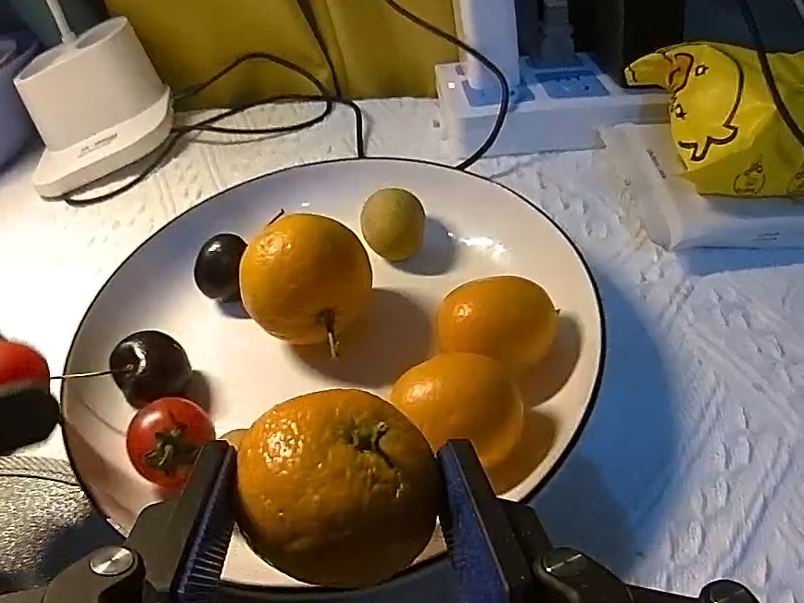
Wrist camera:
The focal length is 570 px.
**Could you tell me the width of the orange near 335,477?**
About 40 mm.

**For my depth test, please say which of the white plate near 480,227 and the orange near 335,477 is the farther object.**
The white plate.

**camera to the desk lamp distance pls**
About 339 mm.

